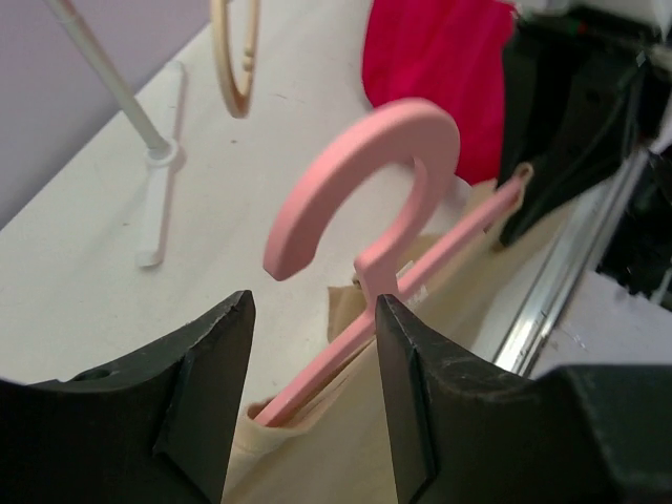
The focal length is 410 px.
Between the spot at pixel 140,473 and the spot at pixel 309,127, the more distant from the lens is the spot at pixel 309,127.
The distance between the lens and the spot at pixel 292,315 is 21.1 inches.
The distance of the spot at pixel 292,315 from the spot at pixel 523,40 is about 16.3 inches.
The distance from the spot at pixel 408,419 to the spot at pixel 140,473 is 2.1 inches.
